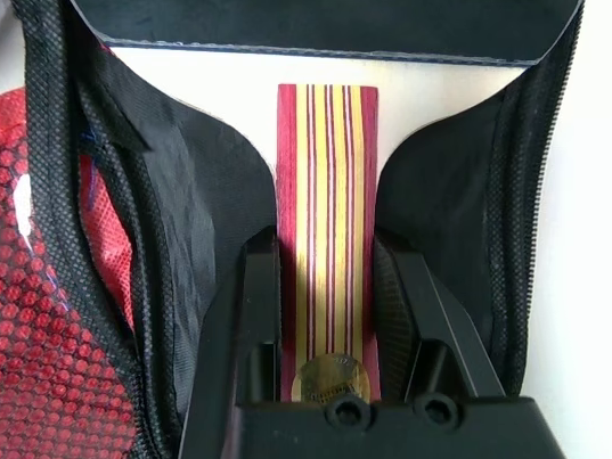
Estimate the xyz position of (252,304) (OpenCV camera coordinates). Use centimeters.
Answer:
(-1.1, 1.5, 9.4)

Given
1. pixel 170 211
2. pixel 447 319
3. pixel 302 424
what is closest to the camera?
pixel 302 424

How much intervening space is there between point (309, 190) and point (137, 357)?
0.074m

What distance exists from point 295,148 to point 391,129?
2.8 cm

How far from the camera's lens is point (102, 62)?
0.126 m

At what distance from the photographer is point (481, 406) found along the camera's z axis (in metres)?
0.067

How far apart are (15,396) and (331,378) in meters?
0.099

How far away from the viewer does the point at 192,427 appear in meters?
0.069

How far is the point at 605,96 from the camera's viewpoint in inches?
5.48

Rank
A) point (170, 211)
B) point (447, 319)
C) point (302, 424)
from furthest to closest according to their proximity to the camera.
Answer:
point (170, 211)
point (447, 319)
point (302, 424)

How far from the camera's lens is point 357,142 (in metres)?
0.117

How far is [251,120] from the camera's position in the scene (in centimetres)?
12.1

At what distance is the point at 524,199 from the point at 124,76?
0.125m

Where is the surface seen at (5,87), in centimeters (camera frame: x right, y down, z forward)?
(-8.6, -4.1, 12.7)

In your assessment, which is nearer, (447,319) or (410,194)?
(447,319)

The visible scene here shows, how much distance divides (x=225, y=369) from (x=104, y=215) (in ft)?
0.249

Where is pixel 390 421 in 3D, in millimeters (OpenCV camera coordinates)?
(12, 27, 64)

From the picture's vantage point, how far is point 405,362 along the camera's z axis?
3.83 inches

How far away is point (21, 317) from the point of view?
13.7cm

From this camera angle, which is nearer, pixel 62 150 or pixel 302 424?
pixel 302 424

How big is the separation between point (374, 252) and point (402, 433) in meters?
0.063

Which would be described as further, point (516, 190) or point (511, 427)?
point (516, 190)

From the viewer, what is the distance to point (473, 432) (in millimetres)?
64
